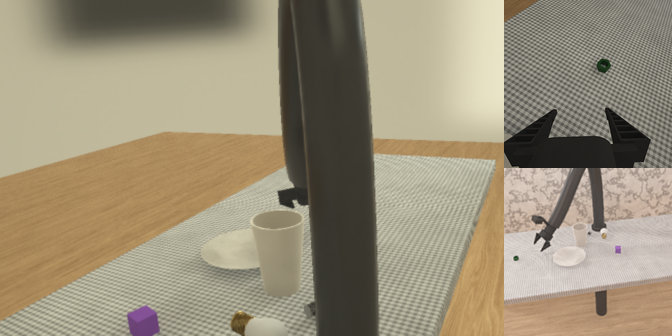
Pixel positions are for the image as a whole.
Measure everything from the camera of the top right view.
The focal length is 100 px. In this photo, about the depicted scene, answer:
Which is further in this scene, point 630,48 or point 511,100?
point 630,48

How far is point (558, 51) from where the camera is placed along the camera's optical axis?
8.84 inches

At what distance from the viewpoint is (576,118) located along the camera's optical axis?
0.17 m

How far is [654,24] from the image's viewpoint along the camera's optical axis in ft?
1.01

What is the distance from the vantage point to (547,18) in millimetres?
264

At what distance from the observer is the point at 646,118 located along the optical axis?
184mm

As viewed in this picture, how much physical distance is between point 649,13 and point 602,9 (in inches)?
6.43

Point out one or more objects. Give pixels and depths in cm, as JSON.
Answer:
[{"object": "nut", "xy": [604, 63], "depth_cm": 21.9}]

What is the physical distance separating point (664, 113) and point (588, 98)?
152mm

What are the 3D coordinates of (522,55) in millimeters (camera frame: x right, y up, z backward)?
(-138, 60, -209)

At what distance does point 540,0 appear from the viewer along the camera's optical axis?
0.29 meters

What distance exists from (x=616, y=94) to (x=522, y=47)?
0.740 ft

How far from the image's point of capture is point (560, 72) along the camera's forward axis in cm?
20.3

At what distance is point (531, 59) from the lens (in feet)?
0.68

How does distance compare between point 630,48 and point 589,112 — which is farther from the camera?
point 630,48

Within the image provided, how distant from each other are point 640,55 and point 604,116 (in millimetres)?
181

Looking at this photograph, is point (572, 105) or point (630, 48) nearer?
point (572, 105)

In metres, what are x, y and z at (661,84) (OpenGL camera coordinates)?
(0.165, -0.001, -0.219)
